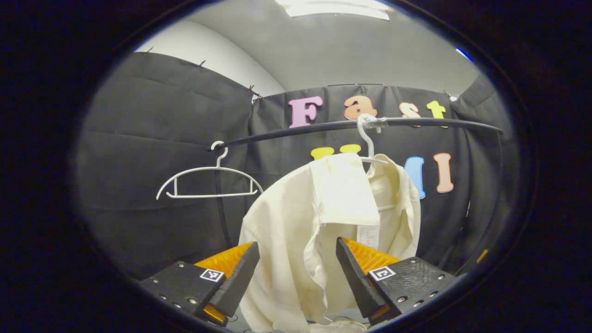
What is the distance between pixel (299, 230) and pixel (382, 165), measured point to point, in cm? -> 20.6 centimetres
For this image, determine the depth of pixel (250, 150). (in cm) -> 105.9 centimetres
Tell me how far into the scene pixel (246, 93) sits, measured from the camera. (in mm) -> 1176 millimetres
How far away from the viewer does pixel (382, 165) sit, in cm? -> 25.3 centimetres
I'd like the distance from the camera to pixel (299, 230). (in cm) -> 17.6 centimetres
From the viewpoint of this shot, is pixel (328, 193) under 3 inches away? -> No
